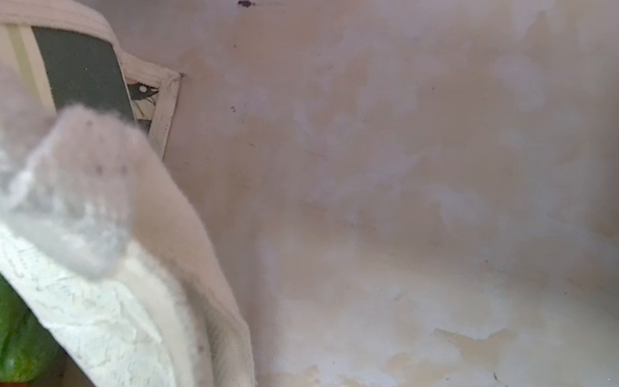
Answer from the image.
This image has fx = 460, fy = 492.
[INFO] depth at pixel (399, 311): 22.2 centimetres
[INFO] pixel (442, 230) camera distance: 22.5 centimetres
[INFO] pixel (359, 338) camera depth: 22.2 centimetres
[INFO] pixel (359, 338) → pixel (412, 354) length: 2.2 centimetres
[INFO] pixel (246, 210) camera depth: 24.0 centimetres
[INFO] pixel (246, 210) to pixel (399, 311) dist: 8.4 centimetres
